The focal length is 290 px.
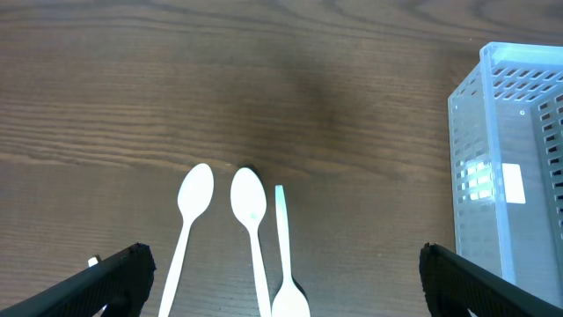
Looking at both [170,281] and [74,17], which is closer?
[170,281]

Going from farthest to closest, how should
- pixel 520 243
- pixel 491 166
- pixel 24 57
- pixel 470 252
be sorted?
pixel 24 57
pixel 520 243
pixel 470 252
pixel 491 166

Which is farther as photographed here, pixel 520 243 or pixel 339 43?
pixel 339 43

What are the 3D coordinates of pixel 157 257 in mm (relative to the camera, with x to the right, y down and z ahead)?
(-136, 106, 305)

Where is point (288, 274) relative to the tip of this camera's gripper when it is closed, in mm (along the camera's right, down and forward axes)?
(7, 87, 203)

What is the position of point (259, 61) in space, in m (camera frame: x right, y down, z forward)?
(-0.032, -0.127, 0.372)

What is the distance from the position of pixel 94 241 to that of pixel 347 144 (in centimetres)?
30.4

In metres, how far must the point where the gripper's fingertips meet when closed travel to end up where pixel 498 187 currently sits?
0.229

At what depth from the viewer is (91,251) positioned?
30.7cm

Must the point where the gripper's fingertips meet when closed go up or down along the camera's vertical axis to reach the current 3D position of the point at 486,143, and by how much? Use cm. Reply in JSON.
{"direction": "up", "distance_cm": 4.8}

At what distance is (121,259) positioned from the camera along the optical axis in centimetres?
7.9

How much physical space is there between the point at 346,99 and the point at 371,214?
14.3 centimetres

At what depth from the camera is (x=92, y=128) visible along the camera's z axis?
0.347m

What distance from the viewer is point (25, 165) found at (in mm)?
335

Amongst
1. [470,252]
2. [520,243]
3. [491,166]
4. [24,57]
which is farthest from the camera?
[24,57]

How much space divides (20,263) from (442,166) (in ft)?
1.574

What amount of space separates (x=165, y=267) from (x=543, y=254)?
399 mm

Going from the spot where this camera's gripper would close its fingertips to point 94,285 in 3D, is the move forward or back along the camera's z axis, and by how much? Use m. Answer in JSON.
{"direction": "back", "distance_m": 0.027}

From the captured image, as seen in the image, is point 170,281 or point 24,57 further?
point 24,57

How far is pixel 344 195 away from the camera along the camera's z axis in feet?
1.056

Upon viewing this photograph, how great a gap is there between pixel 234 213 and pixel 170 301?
0.359 ft

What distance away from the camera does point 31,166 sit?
1.097 feet

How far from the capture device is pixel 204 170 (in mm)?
330

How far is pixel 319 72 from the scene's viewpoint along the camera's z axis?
36.6 centimetres

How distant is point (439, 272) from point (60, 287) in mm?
98

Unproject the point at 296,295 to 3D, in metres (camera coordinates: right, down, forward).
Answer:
(0.014, 0.139, 0.290)

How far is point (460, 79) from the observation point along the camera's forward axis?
1.189 feet
